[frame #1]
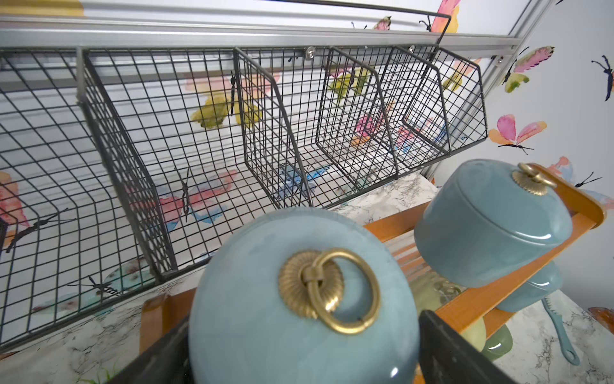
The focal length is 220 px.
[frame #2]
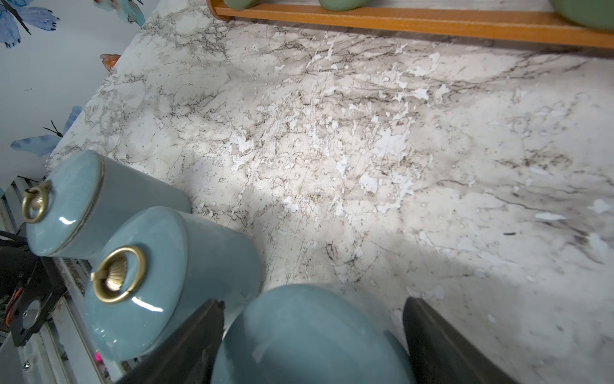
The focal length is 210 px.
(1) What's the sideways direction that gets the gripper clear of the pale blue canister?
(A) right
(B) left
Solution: A
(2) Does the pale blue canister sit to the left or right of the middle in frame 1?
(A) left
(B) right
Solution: B
